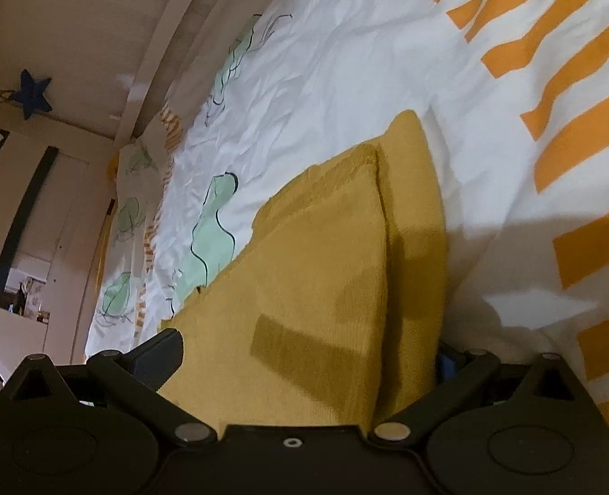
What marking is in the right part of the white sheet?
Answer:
wavy orange stripes
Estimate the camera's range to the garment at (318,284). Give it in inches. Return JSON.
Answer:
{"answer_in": 6.6}
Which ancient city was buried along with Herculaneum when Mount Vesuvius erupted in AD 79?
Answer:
Pompeii
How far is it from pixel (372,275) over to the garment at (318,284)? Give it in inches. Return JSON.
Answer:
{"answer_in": 1.5}
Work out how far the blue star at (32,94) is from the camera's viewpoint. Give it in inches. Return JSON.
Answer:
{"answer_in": 36.8}
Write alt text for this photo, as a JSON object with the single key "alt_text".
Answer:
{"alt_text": "A folded mustard-yellow cloth on a white printed sheet, seen above a black gripper."}
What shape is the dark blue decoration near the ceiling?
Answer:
It is shaped like a five-pointed star.
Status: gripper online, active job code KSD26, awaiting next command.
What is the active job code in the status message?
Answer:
KSD26
